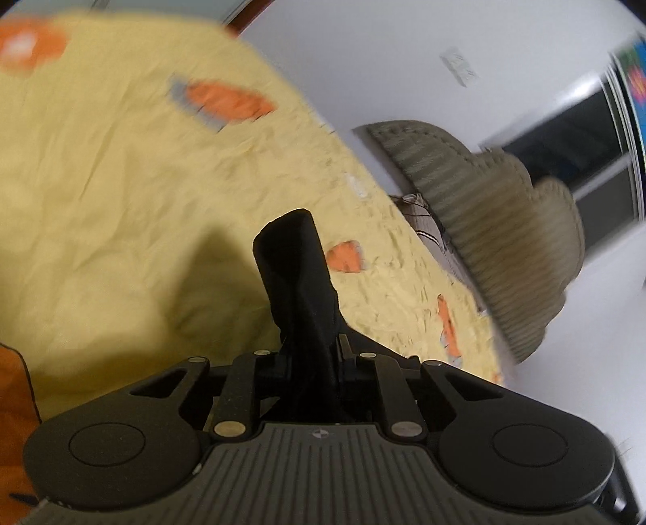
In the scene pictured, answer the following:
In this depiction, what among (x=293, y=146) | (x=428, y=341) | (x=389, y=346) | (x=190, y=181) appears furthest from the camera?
(x=428, y=341)

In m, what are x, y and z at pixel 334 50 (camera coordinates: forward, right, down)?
(1.028, 0.062, -0.931)

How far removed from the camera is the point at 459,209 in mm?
1350

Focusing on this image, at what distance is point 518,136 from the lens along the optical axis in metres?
1.138

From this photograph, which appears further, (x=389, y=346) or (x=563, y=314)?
(x=563, y=314)

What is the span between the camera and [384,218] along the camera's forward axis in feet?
1.984

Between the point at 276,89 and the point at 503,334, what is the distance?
2068 millimetres

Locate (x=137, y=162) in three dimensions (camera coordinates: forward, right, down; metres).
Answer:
(0.182, -0.134, -0.080)

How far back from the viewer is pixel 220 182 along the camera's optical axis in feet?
0.826

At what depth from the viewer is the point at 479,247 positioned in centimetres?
145.8

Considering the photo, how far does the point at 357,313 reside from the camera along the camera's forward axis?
1.109 ft

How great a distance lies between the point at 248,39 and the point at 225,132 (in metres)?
1.155

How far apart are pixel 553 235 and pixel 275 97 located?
163.0cm

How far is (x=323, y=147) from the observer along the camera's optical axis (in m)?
0.538

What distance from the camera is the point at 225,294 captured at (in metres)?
0.203

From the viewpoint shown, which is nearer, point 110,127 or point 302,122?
point 110,127

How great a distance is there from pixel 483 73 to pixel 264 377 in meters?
1.466
